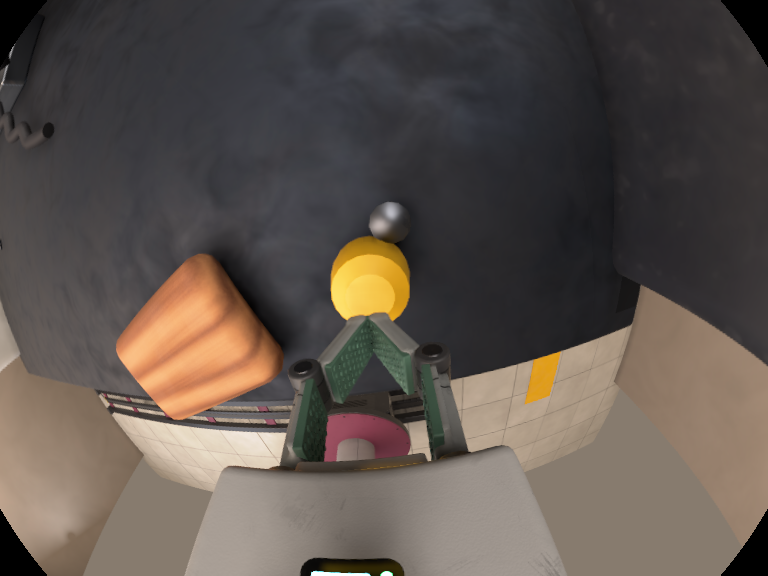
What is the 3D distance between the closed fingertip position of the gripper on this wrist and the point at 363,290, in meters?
0.04

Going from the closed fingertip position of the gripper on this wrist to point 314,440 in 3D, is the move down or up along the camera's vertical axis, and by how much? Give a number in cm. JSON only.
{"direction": "down", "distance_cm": 2.8}

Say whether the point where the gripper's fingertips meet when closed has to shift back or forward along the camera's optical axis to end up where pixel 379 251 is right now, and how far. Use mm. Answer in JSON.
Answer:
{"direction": "forward", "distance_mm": 44}

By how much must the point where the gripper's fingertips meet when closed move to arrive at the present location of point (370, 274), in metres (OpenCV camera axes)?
(-0.002, -0.039, 0.031)

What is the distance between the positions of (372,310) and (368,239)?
6.3cm

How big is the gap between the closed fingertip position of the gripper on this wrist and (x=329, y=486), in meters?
0.11

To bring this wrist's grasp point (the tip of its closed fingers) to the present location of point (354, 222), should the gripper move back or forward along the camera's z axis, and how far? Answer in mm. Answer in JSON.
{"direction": "forward", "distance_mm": 76}

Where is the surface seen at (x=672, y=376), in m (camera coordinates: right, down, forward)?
(1.653, 0.507, 0.815)

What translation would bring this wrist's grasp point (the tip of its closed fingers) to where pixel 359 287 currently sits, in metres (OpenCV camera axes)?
(-0.010, -0.030, 0.034)

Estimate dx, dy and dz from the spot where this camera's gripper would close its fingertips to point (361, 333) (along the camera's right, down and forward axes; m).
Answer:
(-0.005, -0.004, -0.010)

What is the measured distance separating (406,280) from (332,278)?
5.7 centimetres

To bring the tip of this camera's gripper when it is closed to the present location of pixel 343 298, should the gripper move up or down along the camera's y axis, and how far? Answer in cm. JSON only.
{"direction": "up", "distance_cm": 2.2}

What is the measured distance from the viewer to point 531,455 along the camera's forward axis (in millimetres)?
1574

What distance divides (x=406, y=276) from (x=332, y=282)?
0.183ft

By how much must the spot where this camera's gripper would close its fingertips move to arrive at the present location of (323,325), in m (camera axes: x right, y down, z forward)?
(-0.054, 0.009, 0.111)

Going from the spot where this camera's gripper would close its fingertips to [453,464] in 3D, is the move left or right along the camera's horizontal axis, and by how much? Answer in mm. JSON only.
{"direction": "right", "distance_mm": 23}

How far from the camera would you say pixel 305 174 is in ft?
0.70

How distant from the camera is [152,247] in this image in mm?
225

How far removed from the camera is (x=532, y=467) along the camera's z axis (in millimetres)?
1662

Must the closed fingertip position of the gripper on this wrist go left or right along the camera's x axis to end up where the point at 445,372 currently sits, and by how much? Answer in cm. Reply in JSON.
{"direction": "right", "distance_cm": 3.4}
